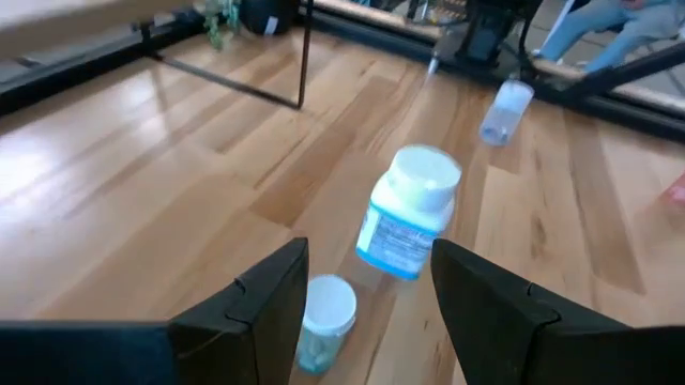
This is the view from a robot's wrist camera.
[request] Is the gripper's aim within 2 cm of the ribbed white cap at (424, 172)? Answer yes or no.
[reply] no
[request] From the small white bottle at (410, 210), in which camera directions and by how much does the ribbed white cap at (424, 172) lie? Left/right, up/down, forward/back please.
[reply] right by 0.7 cm / up by 2.1 cm / back by 0.4 cm
